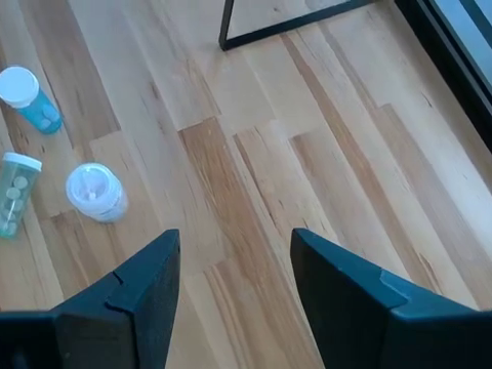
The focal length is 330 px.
Operator: How far should I advance the hand so its fingertips are level with the teal bottle at column 8, row 195, in centimetres? Roughly is fine. Format: JSON
Robot: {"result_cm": 14}
Operator: Before grasping, in my camera's picture, do I need to go up or down to point straight at the blue bottle at column 29, row 97? Format: JSON
Robot: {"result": "up"}
Operator: How far left or right of the fingertips is the blue bottle at column 29, row 97, in centimetres? Roughly is fine. Format: JSON Use signs: + is right.
Robot: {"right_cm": -13}
Operator: Which way is the pink bottle at column 95, row 193 from the fingertips, left or right, and how far, in centimetres? Roughly is fine. Format: JSON Use signs: + is right.
Robot: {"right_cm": -8}
